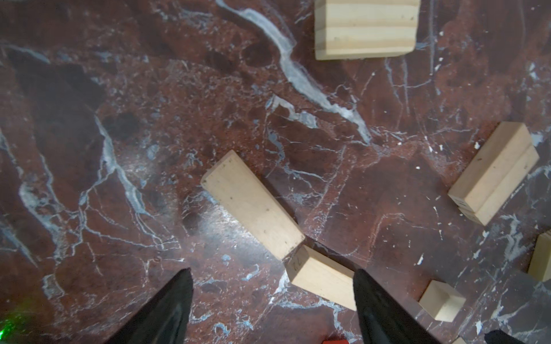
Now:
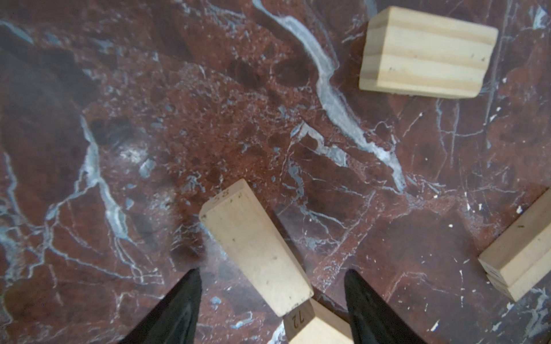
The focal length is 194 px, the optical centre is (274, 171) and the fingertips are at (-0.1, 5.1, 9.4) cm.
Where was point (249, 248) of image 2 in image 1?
[245, 204]
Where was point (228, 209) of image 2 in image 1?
[223, 173]
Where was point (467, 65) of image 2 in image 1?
[400, 25]
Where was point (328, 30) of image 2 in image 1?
[282, 15]
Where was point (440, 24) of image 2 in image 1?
out of view
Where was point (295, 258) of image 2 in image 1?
[285, 210]
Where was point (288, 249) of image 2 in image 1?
[278, 203]
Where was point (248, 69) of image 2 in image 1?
[221, 57]
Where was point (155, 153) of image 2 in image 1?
[158, 138]
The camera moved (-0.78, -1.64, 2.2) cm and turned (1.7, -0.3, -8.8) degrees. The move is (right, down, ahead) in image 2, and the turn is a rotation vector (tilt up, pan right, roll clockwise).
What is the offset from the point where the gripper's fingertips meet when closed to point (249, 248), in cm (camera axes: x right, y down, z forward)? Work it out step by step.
In image 1: (245, 204)
Lens distortion: small
Without the rotation = (245, 204) rotated by (-1.7, 0.3, 8.8) degrees = (241, 205)
Shift in y = 205 − 248 = -43 px
Pixels from centre = 205 − 171 = 34 px
Depth = (focal length × move down − pixels from centre × move ahead) ÷ shift = (194 × (-1.64) − 34 × 2.2) ÷ (-43) = (-318.16 − 74.8) ÷ (-43) = -392.96 ÷ (-43) = 9.1 cm
Right of the camera ≈ -1.2 cm
Down from the camera ≈ 3.4 cm
Offset = (right, down, depth) − fingertips = (-1.2, 3.4, 9.1) − (-0.1, 5.1, 9.4) = (-1.1, -1.7, -0.3) cm
Would the fingertips close on that exact spot? maybe
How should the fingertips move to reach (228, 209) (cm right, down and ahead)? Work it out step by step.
In image 1: (223, 173)
Lens distortion: small
Without the rotation = (223, 173) rotated by (-1.7, 0.3, 8.8) degrees = (224, 171)
Shift in y = 171 − 209 = -38 px
Pixels from centre = 171 − 171 = 0 px
Depth = (focal length × move down − pixels from centre × move ahead) ÷ shift = (194 × (-1.64) − 0 × 2.2) ÷ (-38) = (-318.16 − 0) ÷ (-38) = -318.16 ÷ (-38) = 8.4 cm
Right of the camera = (x − centre x) × depth ÷ focal length = (228 − 274) × 8.4 ÷ 194 = -2.0 cm
Down from the camera = (y − centre y) × depth ÷ focal length = (209 − 171) × 8.4 ÷ 194 = 1.6 cm
Offset = (right, down, depth) − fingertips = (-2.0, 1.6, 8.4) − (-0.1, 5.1, 9.4) = (-1.9, -3.5, -1.0) cm
Would the fingertips close on that exact spot? no
